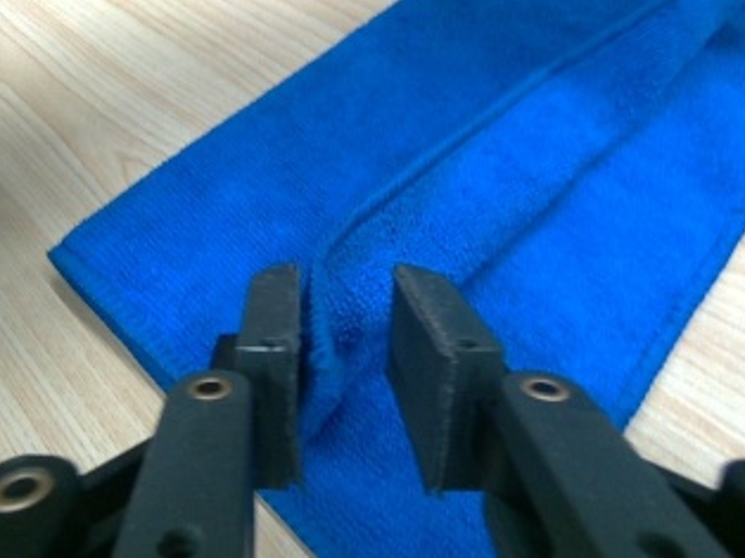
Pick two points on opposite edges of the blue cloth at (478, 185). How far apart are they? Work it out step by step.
True size ≈ 16.0 cm
Endpoints: (344, 40), (654, 375)
Apparent size = √((654 - 344)² + (375 - 40)²) = 456 px
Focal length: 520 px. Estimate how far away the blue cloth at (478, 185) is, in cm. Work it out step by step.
Depth = focal length · true size / apparent size = 520 · 16.0 / 456 = 18.2 cm
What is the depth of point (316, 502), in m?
0.105
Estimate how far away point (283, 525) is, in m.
0.106
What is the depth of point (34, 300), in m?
0.164
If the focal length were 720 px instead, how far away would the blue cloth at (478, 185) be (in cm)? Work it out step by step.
Depth = focal length · true size / apparent size = 720 · 16.0 / 456 = 25.3 cm
